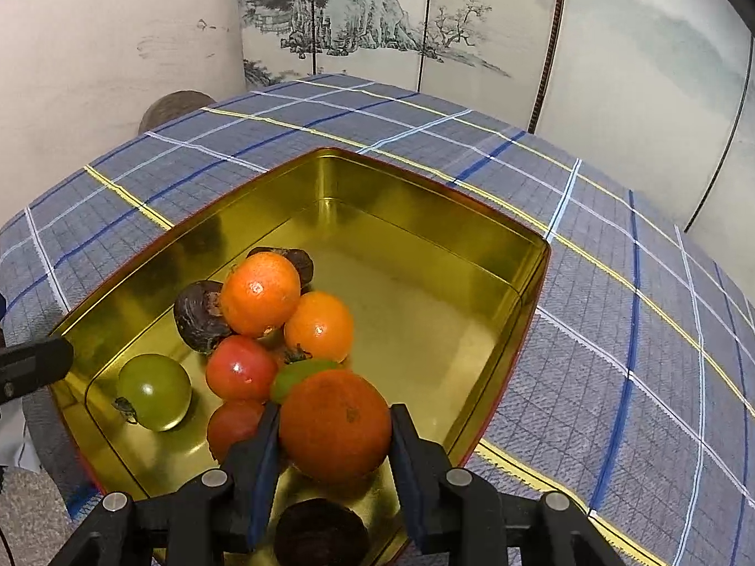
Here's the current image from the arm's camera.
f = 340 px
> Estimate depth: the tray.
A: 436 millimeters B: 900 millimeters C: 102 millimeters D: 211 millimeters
D
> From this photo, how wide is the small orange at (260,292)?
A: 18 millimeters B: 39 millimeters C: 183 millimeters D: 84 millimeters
B
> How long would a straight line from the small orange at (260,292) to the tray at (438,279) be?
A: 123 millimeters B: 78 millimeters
A
